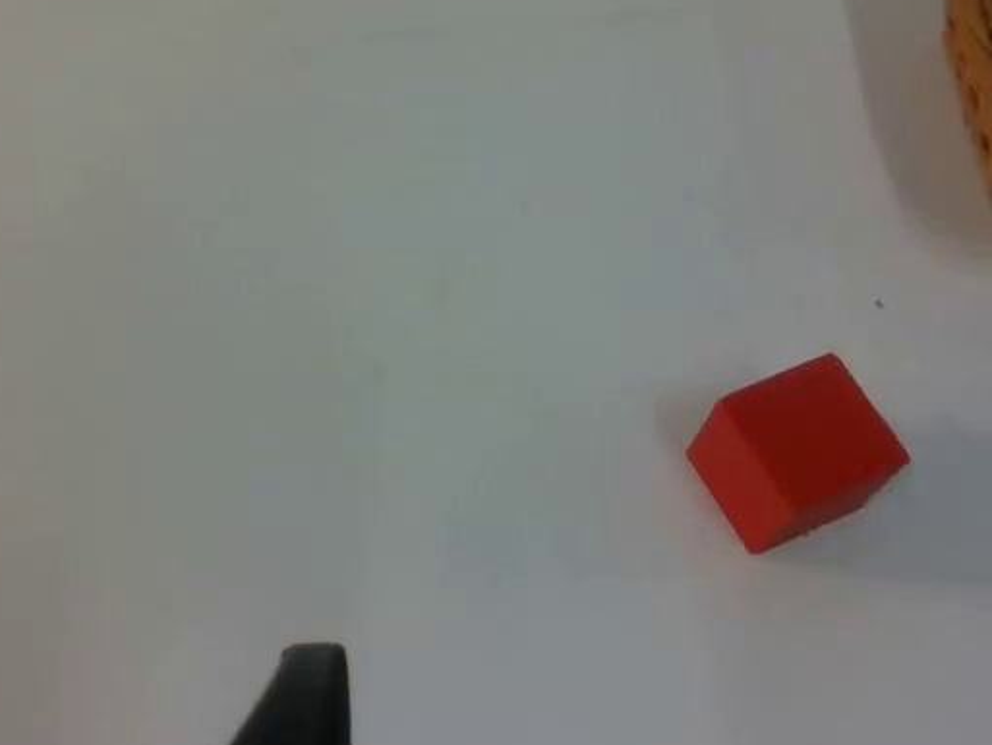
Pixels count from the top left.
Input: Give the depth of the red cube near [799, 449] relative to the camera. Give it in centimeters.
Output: 41.5
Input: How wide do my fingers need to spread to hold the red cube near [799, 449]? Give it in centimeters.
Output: 6.6
